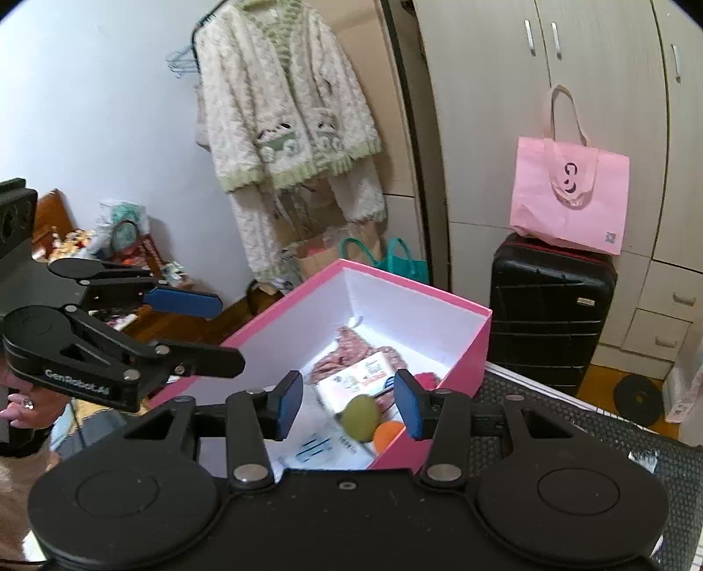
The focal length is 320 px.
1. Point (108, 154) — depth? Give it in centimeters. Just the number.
97
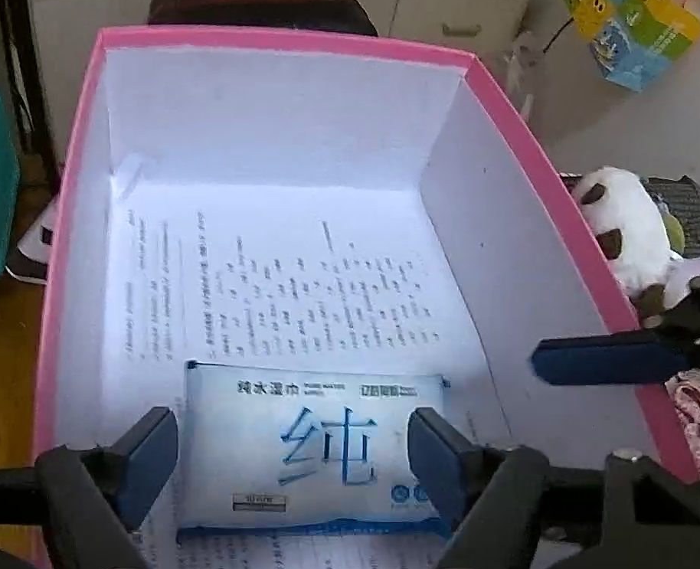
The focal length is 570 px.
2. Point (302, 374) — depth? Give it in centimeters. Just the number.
26
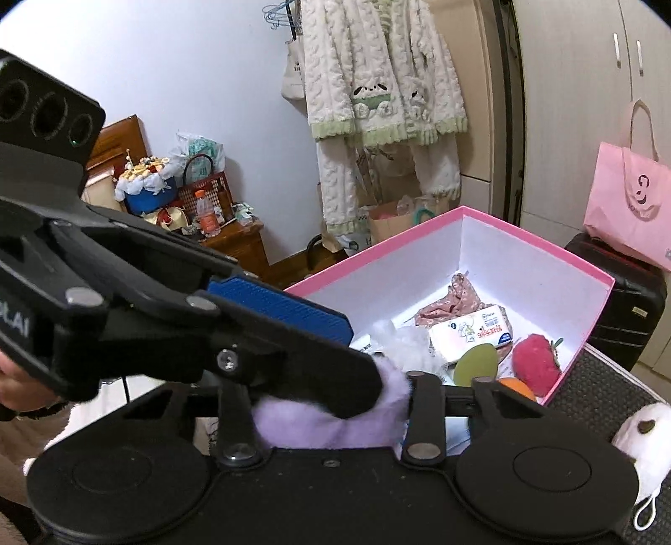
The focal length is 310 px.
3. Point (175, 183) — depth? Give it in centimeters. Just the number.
106
